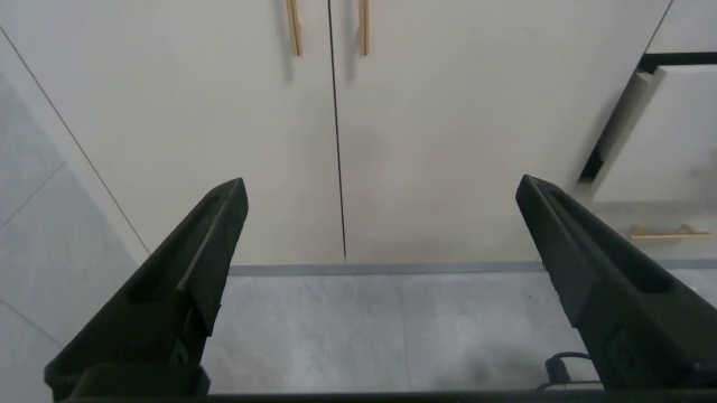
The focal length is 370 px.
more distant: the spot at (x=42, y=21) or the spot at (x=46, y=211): The spot at (x=46, y=211)
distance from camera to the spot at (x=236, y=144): 554 mm
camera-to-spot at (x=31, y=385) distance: 540 mm
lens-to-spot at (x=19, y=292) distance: 525 mm
